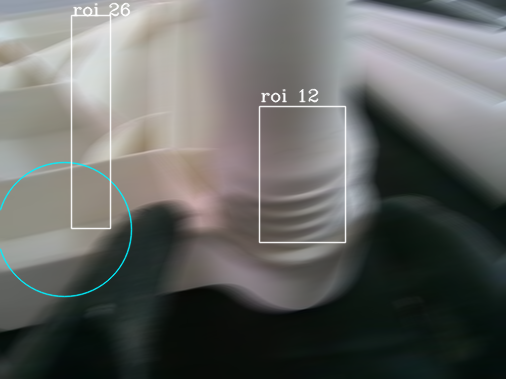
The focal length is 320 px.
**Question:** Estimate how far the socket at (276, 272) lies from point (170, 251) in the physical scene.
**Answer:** 1.2in

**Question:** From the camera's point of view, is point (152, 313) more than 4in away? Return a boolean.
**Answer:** false

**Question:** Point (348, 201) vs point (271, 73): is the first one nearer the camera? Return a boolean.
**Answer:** false

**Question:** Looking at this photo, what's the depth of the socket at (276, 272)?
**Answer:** 3.6in

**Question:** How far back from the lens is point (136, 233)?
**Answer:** 2.9in

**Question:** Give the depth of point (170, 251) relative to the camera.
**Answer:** 3.2in

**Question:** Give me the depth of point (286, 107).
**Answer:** 2.6in

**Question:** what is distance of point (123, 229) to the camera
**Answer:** 2.9in

